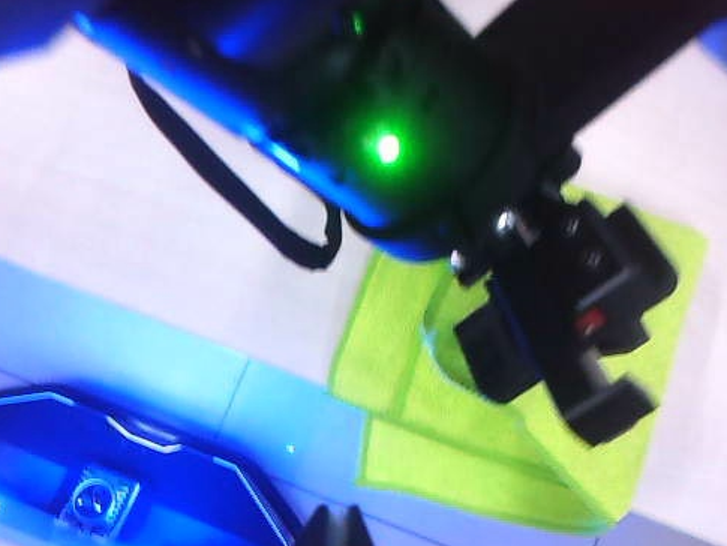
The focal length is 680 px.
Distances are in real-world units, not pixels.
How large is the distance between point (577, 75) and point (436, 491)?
25.1 centimetres

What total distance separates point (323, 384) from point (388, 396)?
0.035 metres

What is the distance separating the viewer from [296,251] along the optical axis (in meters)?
0.211

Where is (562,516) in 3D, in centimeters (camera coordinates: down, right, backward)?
(12.3, 10.1, -34.7)

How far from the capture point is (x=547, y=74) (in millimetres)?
155

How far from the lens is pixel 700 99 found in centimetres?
38.9

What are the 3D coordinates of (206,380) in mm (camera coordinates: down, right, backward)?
(160, -235, -1045)

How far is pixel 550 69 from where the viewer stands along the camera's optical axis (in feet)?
0.509

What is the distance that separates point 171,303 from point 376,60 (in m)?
0.250

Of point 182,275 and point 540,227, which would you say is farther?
point 182,275

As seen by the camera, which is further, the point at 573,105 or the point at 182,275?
the point at 182,275

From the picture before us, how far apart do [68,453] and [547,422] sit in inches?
30.90

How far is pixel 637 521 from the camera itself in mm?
1060

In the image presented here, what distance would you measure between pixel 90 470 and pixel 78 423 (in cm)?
7.8

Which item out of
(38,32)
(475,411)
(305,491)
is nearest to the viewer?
(38,32)

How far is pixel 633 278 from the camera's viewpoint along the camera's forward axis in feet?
0.510

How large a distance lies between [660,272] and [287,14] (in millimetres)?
105

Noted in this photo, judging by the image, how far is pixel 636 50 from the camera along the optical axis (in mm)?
152

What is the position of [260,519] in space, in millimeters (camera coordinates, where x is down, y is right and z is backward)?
(328, -137, -934)

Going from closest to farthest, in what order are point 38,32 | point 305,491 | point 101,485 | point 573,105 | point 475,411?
point 38,32
point 573,105
point 475,411
point 101,485
point 305,491

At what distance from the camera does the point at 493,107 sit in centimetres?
15.1

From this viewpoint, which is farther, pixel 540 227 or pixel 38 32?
pixel 540 227

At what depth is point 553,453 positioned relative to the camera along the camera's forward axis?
307 mm
